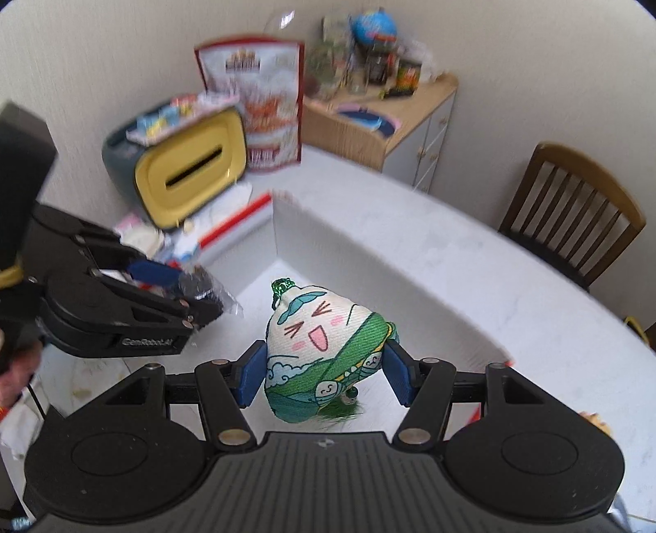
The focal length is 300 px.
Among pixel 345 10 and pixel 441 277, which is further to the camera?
pixel 345 10

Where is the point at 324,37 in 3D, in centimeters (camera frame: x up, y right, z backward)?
(53.1, 0.2, -54.2)

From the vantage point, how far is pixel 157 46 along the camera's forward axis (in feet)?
1.070

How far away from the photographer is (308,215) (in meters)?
0.278

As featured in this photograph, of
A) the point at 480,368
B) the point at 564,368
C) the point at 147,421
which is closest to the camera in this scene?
the point at 147,421

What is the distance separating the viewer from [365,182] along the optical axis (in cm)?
46.5

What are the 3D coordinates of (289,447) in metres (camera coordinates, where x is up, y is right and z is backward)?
(-0.035, -0.007, -0.053)

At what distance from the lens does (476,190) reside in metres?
0.970

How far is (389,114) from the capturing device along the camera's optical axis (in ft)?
1.867

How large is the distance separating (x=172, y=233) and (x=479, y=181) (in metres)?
0.975

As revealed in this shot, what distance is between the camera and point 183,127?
0.988 ft

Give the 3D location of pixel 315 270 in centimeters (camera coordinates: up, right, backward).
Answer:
(0.1, -0.8, -32.8)

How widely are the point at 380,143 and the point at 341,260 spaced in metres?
0.268

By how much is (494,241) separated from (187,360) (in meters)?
0.430

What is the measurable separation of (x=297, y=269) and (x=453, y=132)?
834 millimetres

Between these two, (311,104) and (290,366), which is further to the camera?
(311,104)

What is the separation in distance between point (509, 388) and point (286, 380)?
82 mm

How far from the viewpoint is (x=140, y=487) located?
0.035 meters

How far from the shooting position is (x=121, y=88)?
323 millimetres

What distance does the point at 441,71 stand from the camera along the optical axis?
715mm

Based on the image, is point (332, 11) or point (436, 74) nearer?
point (332, 11)

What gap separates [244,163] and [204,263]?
22.7cm

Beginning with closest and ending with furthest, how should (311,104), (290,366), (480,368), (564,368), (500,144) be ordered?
(290,366) < (480,368) < (564,368) < (311,104) < (500,144)
